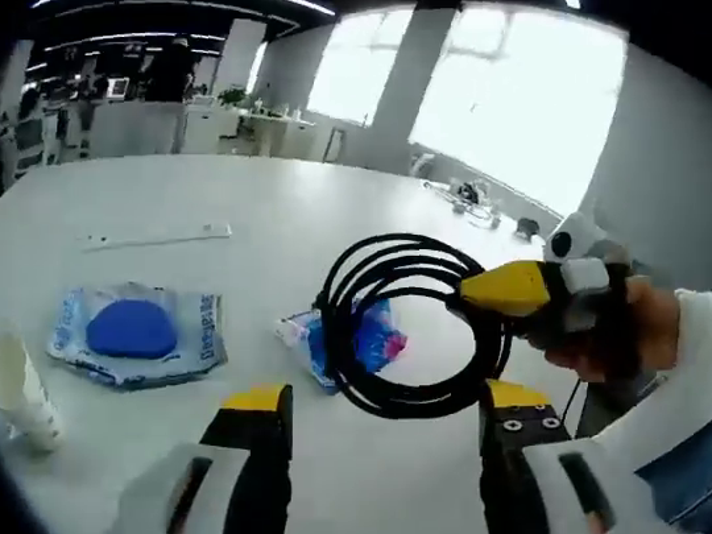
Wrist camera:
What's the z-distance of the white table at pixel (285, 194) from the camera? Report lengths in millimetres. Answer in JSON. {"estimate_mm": 676}
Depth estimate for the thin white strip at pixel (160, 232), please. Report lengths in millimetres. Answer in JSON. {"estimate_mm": 377}
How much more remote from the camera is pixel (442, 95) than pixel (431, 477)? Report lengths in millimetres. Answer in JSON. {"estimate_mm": 2056}
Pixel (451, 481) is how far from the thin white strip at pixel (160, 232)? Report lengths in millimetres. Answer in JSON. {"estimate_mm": 517}
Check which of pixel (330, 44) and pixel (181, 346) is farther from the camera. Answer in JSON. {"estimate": "pixel (330, 44)"}
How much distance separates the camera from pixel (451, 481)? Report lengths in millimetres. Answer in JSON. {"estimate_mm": 185}
